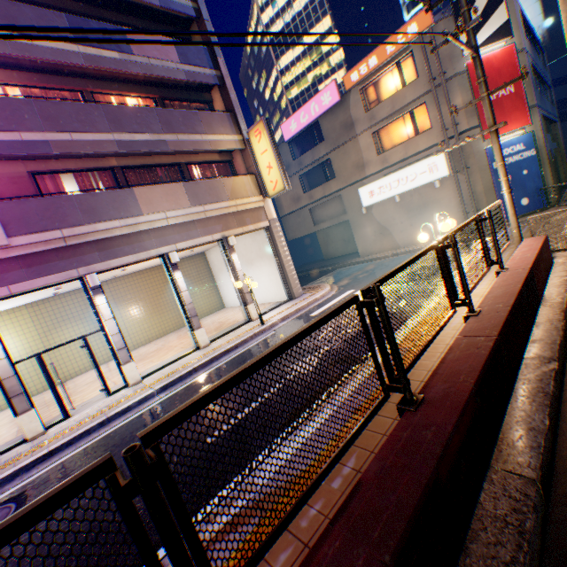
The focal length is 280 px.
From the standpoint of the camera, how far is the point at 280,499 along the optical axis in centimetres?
354

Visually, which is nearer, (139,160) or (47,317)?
(139,160)

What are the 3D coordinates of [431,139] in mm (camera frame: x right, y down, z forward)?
(9119, -8847, 17422)

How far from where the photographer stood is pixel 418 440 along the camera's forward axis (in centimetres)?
245

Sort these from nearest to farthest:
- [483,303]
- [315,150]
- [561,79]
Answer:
[483,303] < [315,150] < [561,79]

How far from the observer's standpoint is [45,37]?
8.42ft

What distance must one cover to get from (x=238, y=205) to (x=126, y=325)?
1001 centimetres

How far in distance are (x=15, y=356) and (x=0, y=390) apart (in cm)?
154

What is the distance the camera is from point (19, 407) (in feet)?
27.0

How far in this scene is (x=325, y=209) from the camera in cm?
2492

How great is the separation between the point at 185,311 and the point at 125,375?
10.3 ft

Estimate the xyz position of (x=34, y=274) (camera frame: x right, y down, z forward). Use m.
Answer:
(-7.72, -0.29, 8.80)

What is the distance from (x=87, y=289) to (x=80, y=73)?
8.63 m

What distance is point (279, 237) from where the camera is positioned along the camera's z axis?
607 inches

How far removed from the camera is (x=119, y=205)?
408 inches

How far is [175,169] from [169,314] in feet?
30.2

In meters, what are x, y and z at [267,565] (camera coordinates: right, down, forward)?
(-0.16, 2.84, 2.86)

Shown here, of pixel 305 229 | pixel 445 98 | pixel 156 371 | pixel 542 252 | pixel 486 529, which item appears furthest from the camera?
pixel 305 229

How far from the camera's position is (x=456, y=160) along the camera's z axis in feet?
55.4

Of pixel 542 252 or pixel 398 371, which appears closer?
pixel 398 371

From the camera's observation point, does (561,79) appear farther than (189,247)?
Yes

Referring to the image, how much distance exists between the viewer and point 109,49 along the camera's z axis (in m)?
10.8

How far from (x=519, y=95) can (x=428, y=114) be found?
14.9 ft
